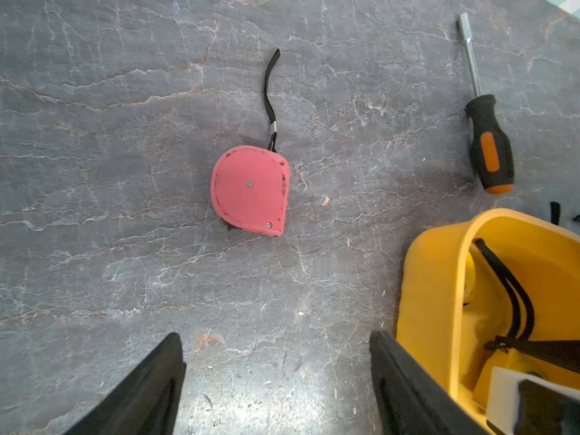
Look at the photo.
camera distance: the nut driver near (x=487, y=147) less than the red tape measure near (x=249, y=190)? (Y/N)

N.

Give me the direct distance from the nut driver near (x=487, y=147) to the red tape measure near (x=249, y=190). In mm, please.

245 mm.

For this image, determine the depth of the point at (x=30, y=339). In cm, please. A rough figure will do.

14 cm.

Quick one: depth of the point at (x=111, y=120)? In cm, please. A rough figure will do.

17 cm.

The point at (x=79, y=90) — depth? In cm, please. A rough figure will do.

16 cm.

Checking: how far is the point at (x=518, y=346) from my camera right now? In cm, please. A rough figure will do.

23 cm.

